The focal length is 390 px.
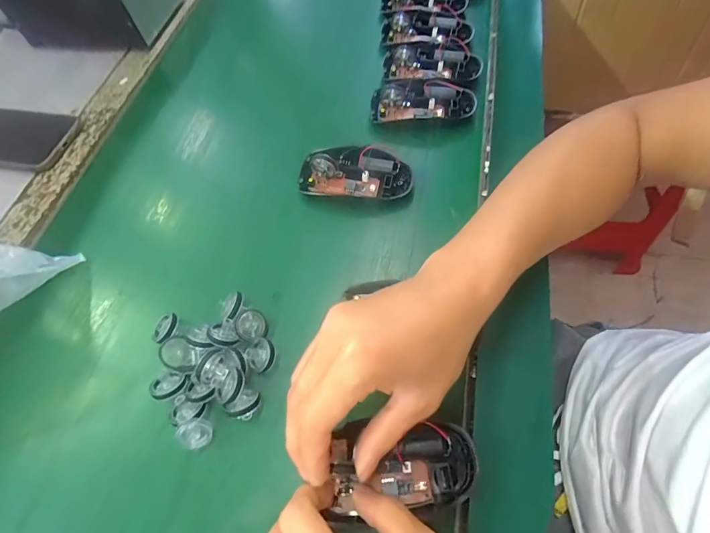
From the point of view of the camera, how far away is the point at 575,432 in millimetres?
373

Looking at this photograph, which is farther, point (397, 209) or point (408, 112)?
point (408, 112)

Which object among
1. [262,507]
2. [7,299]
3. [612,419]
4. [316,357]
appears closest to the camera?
[316,357]

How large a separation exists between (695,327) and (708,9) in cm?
85.4

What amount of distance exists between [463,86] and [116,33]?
0.436 m

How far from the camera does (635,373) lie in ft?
1.194

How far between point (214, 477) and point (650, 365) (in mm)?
382

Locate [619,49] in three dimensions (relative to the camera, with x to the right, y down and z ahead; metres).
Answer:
(0.396, -0.325, 0.583)

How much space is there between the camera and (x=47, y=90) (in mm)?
519

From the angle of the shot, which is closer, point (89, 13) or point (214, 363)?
point (214, 363)

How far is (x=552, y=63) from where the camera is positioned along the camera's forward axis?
2.002 feet

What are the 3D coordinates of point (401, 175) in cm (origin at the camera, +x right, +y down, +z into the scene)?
(4.3, -8.5, 36.2)

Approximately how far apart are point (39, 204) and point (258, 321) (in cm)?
27.8

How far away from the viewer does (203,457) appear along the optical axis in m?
0.267

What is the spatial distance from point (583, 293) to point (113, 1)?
1.216m

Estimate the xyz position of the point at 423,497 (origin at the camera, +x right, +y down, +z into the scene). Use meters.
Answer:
(0.042, 0.142, 0.239)

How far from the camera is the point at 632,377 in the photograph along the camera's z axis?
36.4 centimetres

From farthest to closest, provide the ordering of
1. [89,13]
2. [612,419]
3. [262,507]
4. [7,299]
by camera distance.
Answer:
[89,13]
[612,419]
[7,299]
[262,507]

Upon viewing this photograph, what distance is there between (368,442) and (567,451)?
0.875 ft

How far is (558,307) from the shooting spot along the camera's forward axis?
1131mm

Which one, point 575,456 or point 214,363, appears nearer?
point 214,363

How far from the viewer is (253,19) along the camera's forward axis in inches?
31.18

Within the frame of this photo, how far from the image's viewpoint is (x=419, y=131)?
1.292 feet
